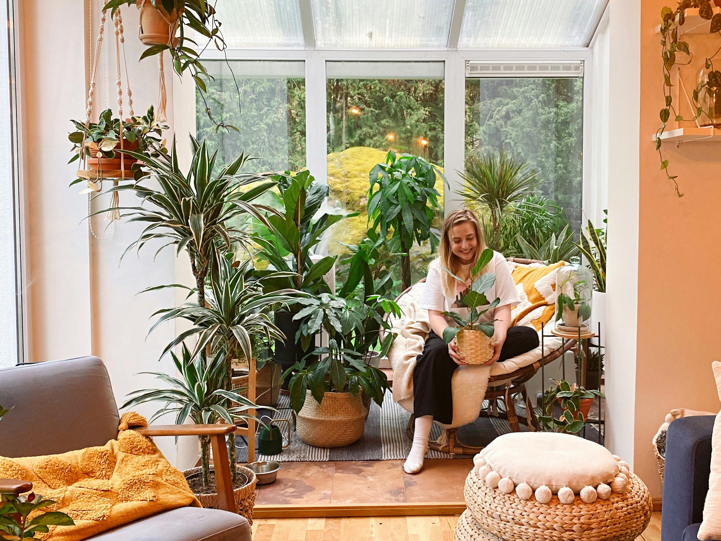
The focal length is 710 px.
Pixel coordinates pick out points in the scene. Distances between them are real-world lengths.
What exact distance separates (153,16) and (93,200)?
2.91ft

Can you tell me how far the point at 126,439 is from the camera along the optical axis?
2265 millimetres

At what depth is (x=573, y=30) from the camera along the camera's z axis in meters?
5.01

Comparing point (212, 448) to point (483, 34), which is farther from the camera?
point (483, 34)

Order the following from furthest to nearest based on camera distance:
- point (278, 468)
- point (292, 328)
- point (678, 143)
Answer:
point (292, 328), point (278, 468), point (678, 143)

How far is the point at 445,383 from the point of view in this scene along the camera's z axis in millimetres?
3556

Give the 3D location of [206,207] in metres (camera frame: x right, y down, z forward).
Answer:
(-0.56, -0.23, 2.61)

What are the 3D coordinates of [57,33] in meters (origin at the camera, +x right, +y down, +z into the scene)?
(-1.24, -0.97, 2.96)

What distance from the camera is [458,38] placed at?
5.08m

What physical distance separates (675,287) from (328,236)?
2.85 meters

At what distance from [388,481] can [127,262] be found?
1.53m

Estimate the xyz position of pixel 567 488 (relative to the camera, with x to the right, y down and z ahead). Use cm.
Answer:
(67, 70, 230)

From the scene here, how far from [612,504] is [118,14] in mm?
2439

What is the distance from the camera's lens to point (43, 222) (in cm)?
301

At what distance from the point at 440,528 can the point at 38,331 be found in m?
1.85

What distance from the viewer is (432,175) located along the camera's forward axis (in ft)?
16.8

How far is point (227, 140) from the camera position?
17.0ft

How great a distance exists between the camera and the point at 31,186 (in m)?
2.99

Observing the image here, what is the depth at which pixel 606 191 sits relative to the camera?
4.96 meters

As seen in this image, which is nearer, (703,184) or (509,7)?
(703,184)

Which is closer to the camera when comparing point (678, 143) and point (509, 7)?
point (678, 143)

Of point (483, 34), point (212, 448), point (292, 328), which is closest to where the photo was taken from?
point (212, 448)

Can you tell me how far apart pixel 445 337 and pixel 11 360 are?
6.20ft
